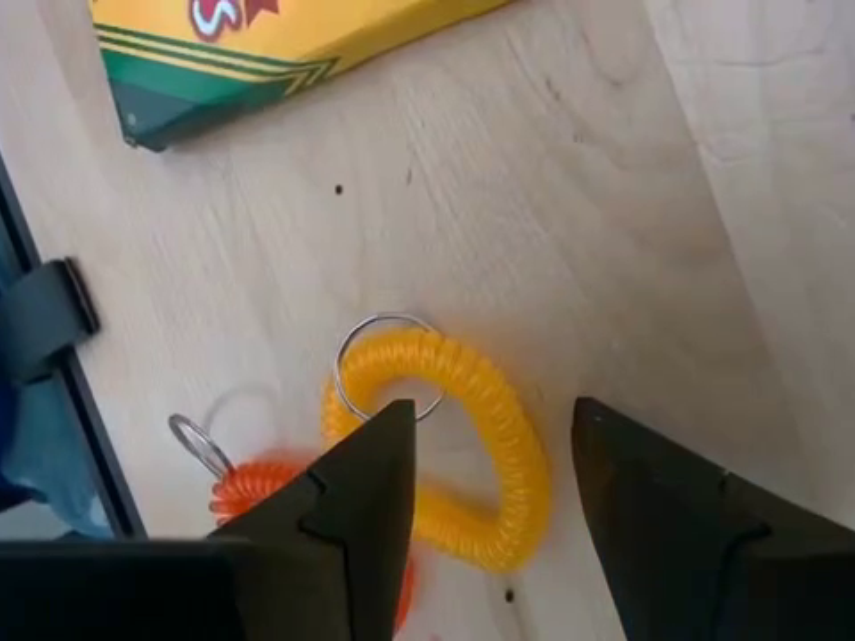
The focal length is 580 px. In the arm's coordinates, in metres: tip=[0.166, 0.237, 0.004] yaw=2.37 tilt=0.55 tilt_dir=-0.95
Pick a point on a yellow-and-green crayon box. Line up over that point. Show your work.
Yellow-and-green crayon box: pixel (207, 59)
Spot straight below the gripper: (492, 421)
Error right in the picture ≈ -0.063 m
Error up in the picture ≈ 0.067 m
Picture right, in the arm's axes = (cos(yaw), sin(yaw)) = (cos(2.37), sin(2.37)) = (-0.717, 0.697)
Picture up, in the arm's axes = (-sin(yaw), cos(yaw)) = (-0.697, -0.717)
Move = error right × picture right + error up × picture up = -0.063 × (-0.717, 0.697) + 0.067 × (-0.697, -0.717) = (-0.002, -0.092) m
Goal = tip + move = (0.166, 0.237) + (-0.002, -0.092) = (0.164, 0.145) m
Length of the move = √((-0.002)² + (-0.092)²) = 0.092 m
Lined up before the move (within 0.02 m)? 0.092 ≥ 0.02, so no
